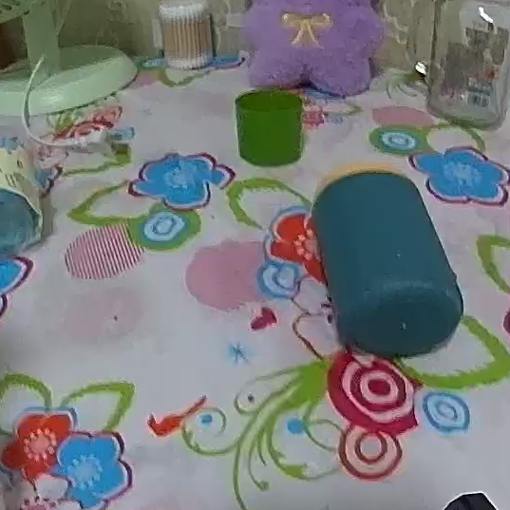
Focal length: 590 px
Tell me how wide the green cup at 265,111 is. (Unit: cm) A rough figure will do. Close to 5 cm.
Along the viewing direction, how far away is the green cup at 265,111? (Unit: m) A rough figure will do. Somewhere near 0.44 m.
